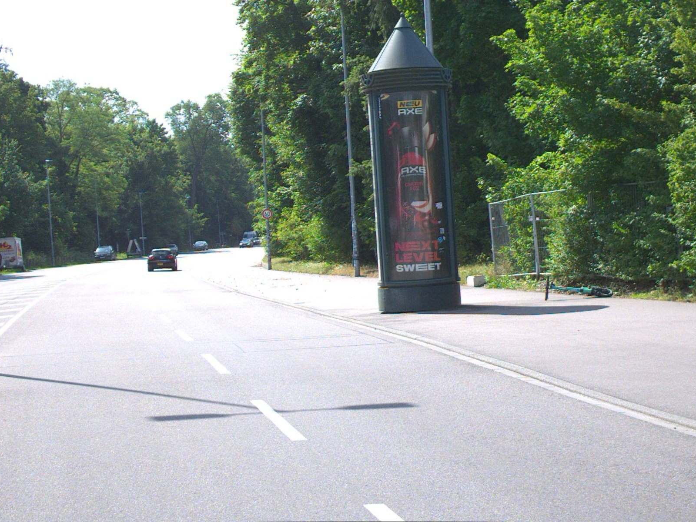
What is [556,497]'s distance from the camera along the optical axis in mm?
8955

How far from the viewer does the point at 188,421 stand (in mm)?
13221

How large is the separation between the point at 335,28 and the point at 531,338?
126ft

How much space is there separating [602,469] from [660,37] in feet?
64.2

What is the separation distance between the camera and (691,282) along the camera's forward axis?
26152mm

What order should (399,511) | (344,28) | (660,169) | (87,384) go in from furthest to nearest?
1. (344,28)
2. (660,169)
3. (87,384)
4. (399,511)

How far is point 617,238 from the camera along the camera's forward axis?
29.2 meters

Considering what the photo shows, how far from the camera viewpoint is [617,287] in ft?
94.8

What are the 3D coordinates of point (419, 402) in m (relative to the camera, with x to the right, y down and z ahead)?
(0.68, 1.34, 14.30)

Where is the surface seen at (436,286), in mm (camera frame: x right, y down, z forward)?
(1603, 456, 27077)

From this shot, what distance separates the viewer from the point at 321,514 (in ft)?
28.1

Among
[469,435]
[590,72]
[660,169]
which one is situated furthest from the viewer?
[590,72]

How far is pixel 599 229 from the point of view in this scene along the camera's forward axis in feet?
97.1

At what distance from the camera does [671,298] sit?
25.9 metres

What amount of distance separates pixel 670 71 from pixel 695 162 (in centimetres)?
429

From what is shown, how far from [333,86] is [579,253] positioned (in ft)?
97.9

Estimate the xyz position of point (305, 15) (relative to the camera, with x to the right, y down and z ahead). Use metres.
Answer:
(-1.70, -9.75, 59.68)

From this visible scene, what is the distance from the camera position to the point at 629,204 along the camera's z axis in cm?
2894

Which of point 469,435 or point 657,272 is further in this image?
point 657,272

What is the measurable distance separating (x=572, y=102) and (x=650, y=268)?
337cm

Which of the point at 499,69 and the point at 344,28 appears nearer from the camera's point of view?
the point at 499,69

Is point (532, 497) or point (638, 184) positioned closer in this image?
point (532, 497)

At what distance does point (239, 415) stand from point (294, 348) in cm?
716
